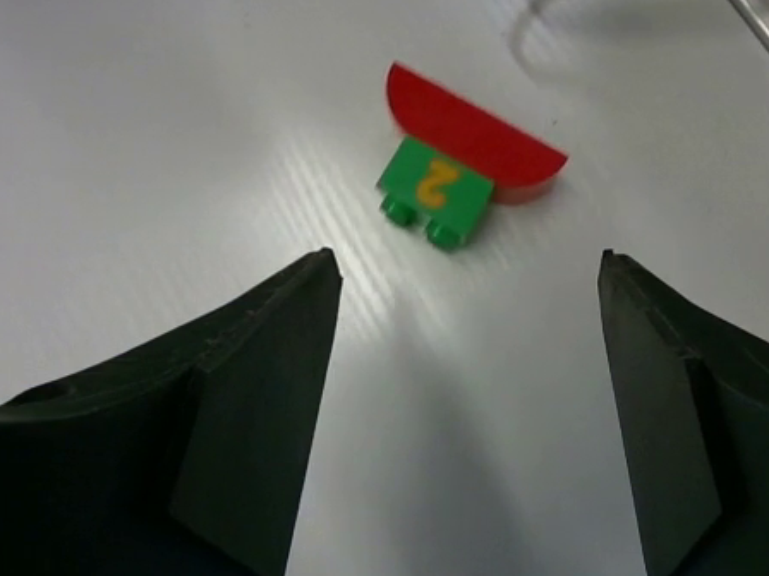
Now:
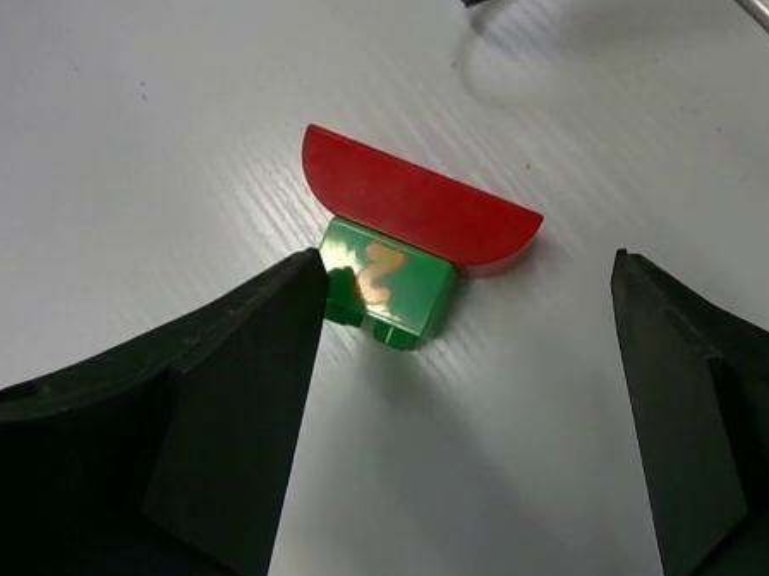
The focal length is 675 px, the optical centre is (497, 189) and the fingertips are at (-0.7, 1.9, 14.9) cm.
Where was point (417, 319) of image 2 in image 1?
[461, 223]
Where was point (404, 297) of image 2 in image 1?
[454, 204]
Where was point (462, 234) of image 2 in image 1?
[504, 162]
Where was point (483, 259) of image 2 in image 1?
[518, 184]
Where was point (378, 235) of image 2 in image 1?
[440, 154]
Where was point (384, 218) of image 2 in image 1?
[446, 142]
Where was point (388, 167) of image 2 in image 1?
[453, 103]
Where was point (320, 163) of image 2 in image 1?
[400, 93]
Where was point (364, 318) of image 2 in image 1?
[420, 215]
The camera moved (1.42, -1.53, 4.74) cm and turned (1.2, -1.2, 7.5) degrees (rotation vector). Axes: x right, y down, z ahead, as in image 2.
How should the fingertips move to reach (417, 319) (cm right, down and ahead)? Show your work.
In image 1: (461, 223)
Lens distortion: small
Without the rotation = (461, 223) rotated by (-1.2, 1.2, -7.5) degrees = (481, 241)
Parallax in y = 241 - 319 = -78 px
Pixels from centre = 241 - 189 = 52 px
Depth = (focal length * move down - pixels from centre * move ahead) / parallax = (675 * (-1.53) - 52 * 4.74) / (-78) = (-1032.75 - 246.48) / (-78) = -1279.23 / (-78) = 16.4 cm
Right of the camera = (x - centre x) * depth / focal length = (417 - 497) * 16.4 / 675 = -1.9 cm
Down from the camera = (y - centre y) * depth / focal length = (319 - 189) * 16.4 / 675 = 3.2 cm
Offset = (right, down, depth) - fingertips = (-1.9, 3.2, 16.4) - (-0.7, 1.9, 14.9) = (-1.2, 1.3, 1.5) cm
If I closed now, would that point be between the fingertips? no
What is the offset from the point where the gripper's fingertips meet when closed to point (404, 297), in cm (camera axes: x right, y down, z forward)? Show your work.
In image 1: (454, 204)
Lens distortion: small
Without the rotation = (454, 204) rotated by (-1.2, 1.2, -7.5) degrees = (471, 223)
Parallax in y = 223 - 297 = -74 px
Pixels from centre = 223 - 189 = 34 px
Depth = (focal length * move down - pixels from centre * move ahead) / parallax = (675 * (-1.53) - 34 * 4.74) / (-74) = (-1032.75 - 161.16) / (-74) = -1193.91 / (-74) = 16.1 cm
Right of the camera = (x - centre x) * depth / focal length = (404 - 497) * 16.1 / 675 = -2.2 cm
Down from the camera = (y - centre y) * depth / focal length = (297 - 189) * 16.1 / 675 = 2.6 cm
Offset = (right, down, depth) - fingertips = (-2.2, 2.6, 16.1) - (-0.7, 1.9, 14.9) = (-1.5, 0.7, 1.2) cm
If I closed now, would that point be between the fingertips? maybe
